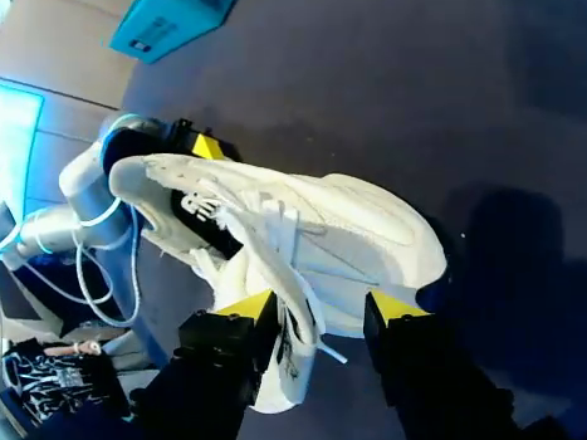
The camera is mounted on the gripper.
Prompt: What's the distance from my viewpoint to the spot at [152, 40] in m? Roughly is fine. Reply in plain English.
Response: The spot at [152, 40] lies at roughly 0.41 m from the camera.

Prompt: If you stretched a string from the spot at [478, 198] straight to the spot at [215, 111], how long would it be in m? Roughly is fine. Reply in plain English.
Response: A string stretched from the spot at [478, 198] to the spot at [215, 111] would measure 0.31 m.

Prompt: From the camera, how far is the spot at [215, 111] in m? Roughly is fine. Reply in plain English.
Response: The spot at [215, 111] sits 0.31 m from the camera.

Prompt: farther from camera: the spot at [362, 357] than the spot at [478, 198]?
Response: yes

